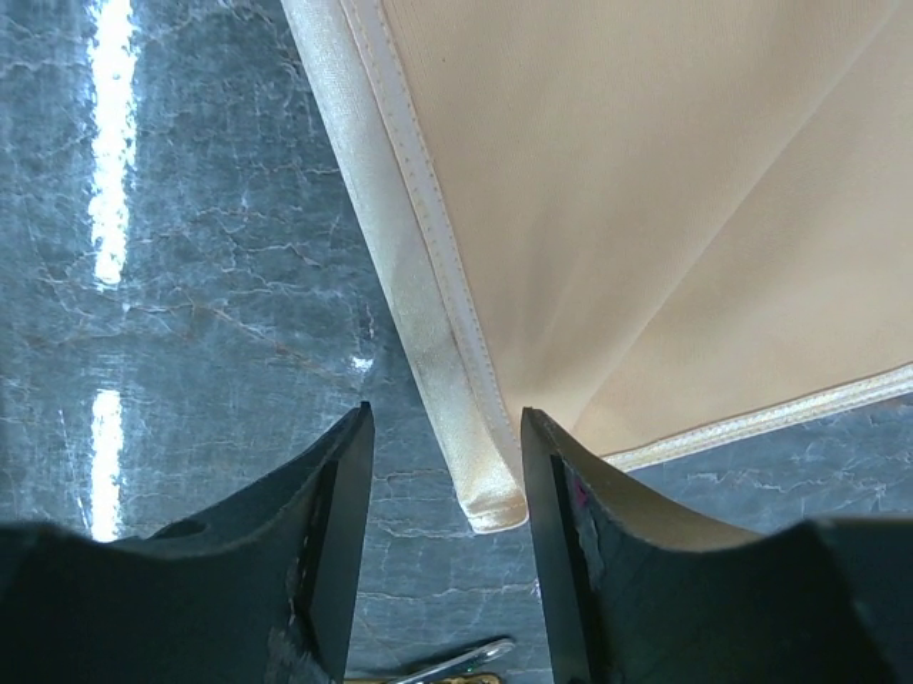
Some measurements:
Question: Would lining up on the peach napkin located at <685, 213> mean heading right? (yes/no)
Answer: yes

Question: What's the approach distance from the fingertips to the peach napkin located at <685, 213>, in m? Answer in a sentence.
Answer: That'd be 0.044 metres.

